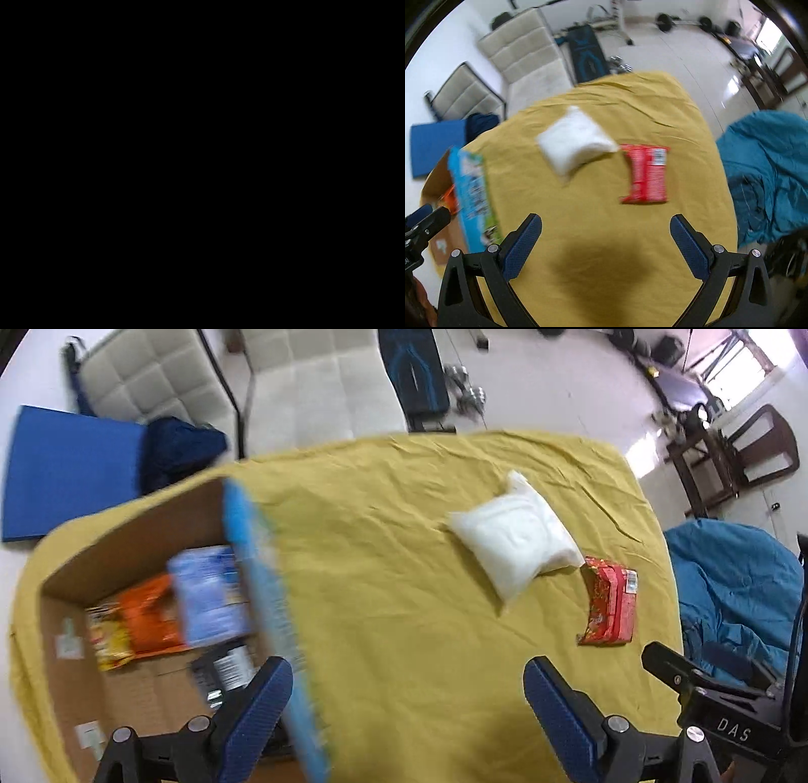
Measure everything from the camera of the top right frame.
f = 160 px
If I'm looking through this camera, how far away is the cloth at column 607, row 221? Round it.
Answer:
26 centimeters
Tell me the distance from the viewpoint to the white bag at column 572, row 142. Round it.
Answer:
26 centimeters
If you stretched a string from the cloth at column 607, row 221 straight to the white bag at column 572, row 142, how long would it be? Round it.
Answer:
15 centimeters
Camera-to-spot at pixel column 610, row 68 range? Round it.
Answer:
112 centimeters
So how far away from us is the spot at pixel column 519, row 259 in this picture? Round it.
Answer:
7 centimeters
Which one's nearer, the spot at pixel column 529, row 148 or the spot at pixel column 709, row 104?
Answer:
The spot at pixel column 529, row 148
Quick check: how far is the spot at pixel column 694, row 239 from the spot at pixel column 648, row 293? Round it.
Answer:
25 centimeters
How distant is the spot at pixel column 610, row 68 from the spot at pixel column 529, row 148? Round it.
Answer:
120 centimeters
